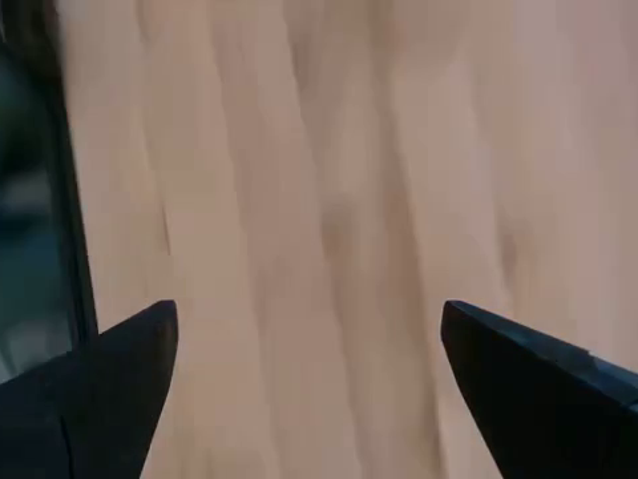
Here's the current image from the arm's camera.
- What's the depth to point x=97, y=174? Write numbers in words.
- Two hundred fifty-nine millimetres.
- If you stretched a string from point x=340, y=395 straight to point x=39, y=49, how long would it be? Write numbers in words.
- Two hundred eighty-one millimetres.
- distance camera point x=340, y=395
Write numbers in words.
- Two hundred forty-five millimetres.
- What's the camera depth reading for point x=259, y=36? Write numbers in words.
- Two hundred fifty-one millimetres.
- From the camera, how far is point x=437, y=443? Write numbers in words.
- Two hundred forty millimetres.
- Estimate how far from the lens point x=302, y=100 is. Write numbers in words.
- Two hundred forty-nine millimetres.
